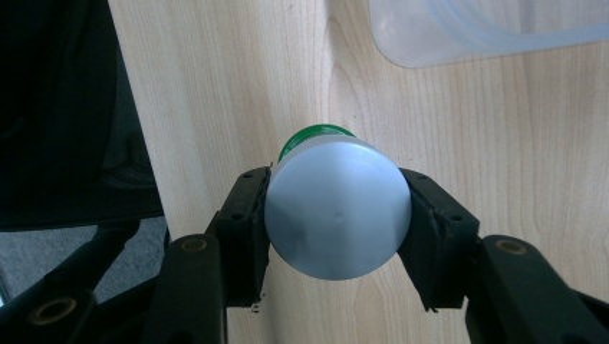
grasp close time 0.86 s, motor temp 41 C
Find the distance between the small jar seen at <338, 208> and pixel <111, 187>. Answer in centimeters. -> 34.4
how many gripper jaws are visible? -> Two jaws
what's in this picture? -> A black two-jaw gripper is closed around a container with a round pale grey top and some green showing, over a light wood-grain surface with part of a clear plastic bin at the top right.
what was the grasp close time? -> The grasp close time was 0.86 s.
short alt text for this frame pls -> Gripper holding a grey-topped container
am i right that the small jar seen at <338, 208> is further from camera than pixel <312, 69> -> No
